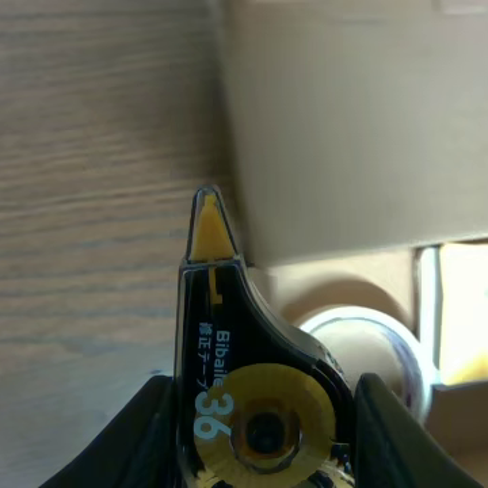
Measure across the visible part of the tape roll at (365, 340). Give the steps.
Real span ~ 7.9 cm
Edges: (310, 316), (431, 385)
Apparent span = sqrt((431 - 310)**2 + (385 - 316)**2) = 139 px
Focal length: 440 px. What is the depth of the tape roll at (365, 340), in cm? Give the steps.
Distance from the camera = focal length * real span / apparent span = 440 * 7.9 / 139 = 25.0 cm
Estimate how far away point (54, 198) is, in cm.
25.4
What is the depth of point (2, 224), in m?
0.250
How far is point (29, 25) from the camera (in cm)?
25.7
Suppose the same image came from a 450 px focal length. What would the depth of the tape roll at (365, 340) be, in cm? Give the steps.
Distance from the camera = focal length * real span / apparent span = 450 * 7.9 / 139 = 25.6 cm
